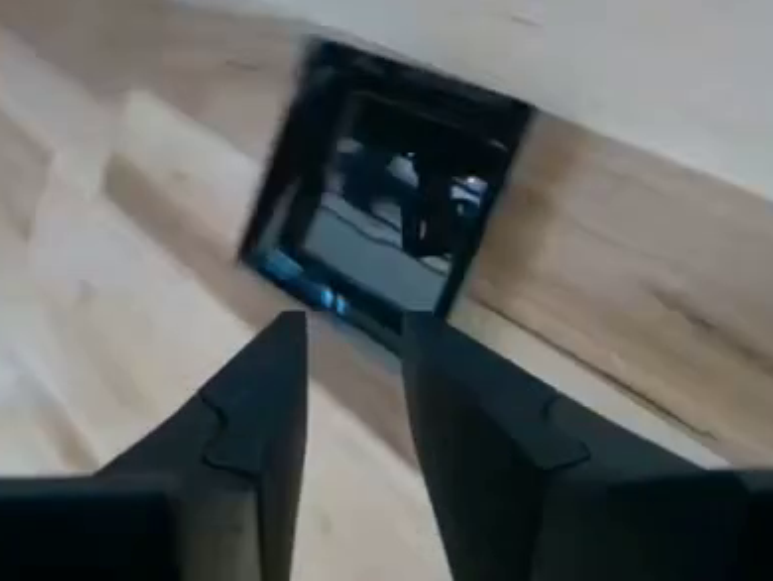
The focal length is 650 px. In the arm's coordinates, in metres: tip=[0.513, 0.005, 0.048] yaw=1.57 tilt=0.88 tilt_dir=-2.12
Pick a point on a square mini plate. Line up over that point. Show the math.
Square mini plate: at (387, 215)
Where the gripper would land: (499, 320)
Offset right in the picture ~ -0.029 m
Offset up in the picture ~ 0.024 m
Picture right, in the arm's axes = (cos(yaw), sin(yaw)) = (cos(1.57), sin(1.57)) = (0.001, 1.000)
Picture up, in the arm's axes = (-sin(yaw), cos(yaw)) = (-1.000, 0.001)
Move = offset right * picture right + offset up * picture up = -0.029 * (0.001, 1.000) + 0.024 * (-1.000, 0.001) = (-0.024, -0.029) m
Goal = tip + move = (0.513, 0.005) + (-0.024, -0.029) = (0.489, -0.024) m
Distance to move = sqrt((-0.024)**2 + (-0.029)**2) = 0.038 m
Lined up already (within 0.02 m)? 0.038 >= 0.02, so no
